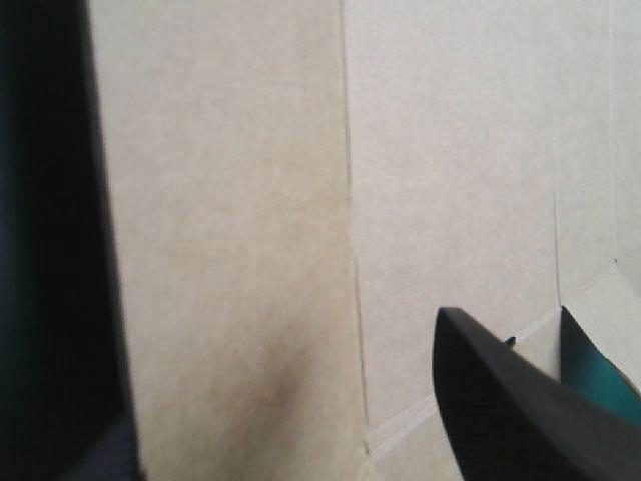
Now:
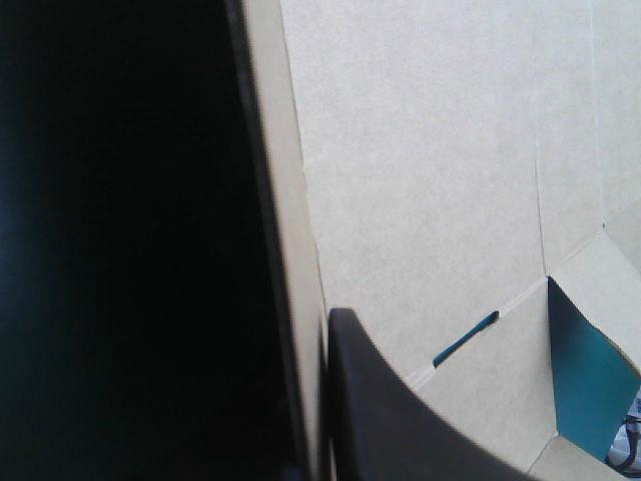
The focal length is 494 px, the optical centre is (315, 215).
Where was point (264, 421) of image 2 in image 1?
on the gripper
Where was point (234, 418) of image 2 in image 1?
on the gripper
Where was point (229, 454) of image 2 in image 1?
on the gripper
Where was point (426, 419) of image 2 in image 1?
on the gripper
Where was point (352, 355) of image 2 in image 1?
on the gripper
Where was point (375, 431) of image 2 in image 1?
on the gripper
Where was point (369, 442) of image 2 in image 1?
on the gripper
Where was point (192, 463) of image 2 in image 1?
on the gripper
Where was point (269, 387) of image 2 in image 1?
on the gripper
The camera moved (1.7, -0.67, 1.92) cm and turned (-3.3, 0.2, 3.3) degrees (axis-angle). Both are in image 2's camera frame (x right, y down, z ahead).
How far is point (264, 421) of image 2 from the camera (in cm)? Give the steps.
In image 1: it moves with the camera, so can't triangulate
Estimated depth ≈ 7.2 cm
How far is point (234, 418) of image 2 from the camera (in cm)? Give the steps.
In image 1: it moves with the camera, so can't triangulate
Estimated depth ≈ 7.3 cm
